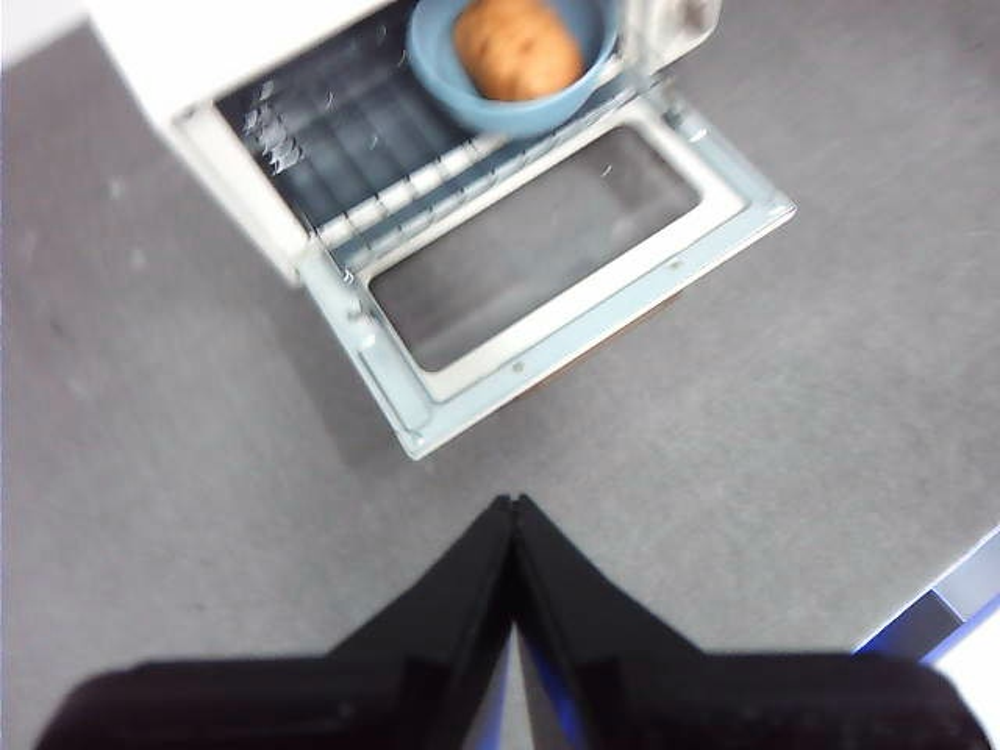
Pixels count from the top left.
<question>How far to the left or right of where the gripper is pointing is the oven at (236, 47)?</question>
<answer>left 13.2 cm</answer>
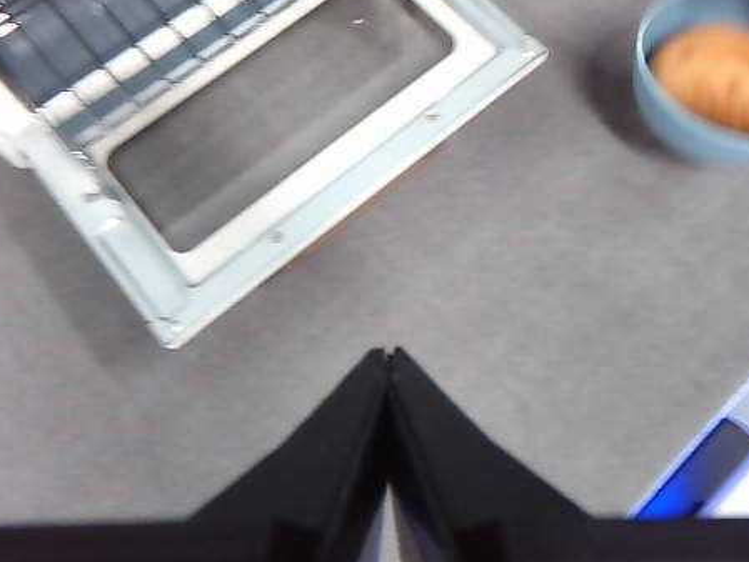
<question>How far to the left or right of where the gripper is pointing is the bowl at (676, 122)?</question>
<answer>right 17.2 cm</answer>
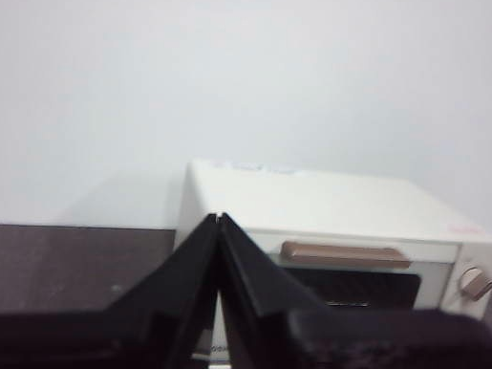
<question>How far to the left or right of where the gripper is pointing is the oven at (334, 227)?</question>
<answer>right 13.1 cm</answer>
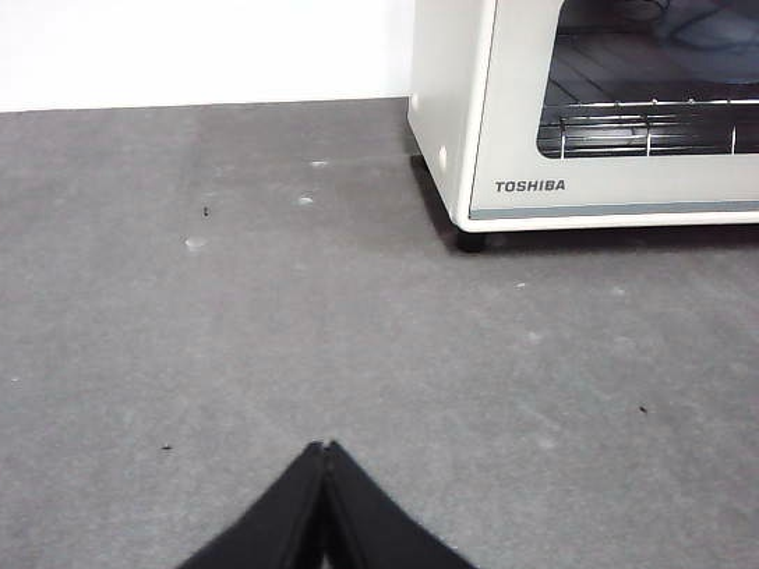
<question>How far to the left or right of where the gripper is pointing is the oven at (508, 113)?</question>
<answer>right 10.0 cm</answer>
